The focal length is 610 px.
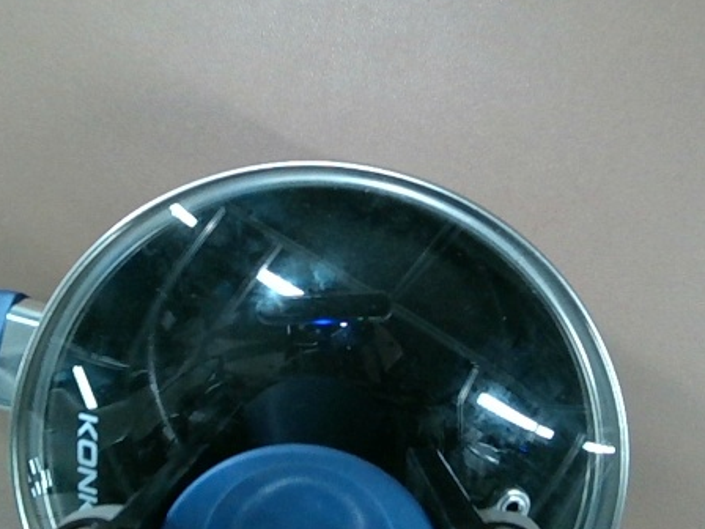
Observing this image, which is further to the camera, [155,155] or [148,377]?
[155,155]

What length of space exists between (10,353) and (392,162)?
5.84 inches

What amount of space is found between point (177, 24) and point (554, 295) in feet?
0.567

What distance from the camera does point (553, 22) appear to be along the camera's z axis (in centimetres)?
23.0

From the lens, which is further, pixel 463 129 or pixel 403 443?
pixel 463 129

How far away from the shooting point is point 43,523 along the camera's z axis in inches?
7.07

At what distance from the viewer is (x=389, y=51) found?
0.765 ft

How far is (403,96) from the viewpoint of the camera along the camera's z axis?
23.6 centimetres

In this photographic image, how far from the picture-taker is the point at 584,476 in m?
0.174

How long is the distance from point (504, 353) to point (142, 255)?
0.107m

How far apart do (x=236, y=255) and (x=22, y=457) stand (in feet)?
0.282

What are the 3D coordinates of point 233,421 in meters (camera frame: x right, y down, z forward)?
(-0.032, 0.042, 0.164)

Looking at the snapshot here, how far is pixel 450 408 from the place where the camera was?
177mm

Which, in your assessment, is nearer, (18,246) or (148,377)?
(148,377)

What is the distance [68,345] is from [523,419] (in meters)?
0.133

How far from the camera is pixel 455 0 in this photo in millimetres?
229

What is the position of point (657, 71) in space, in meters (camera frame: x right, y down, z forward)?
(0.117, -0.074, 0.232)

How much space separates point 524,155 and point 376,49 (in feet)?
0.233

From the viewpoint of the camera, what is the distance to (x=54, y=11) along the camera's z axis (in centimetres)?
23.3

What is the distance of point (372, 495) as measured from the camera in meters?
0.133

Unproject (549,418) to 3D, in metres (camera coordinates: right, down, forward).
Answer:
(0.056, 0.044, 0.175)
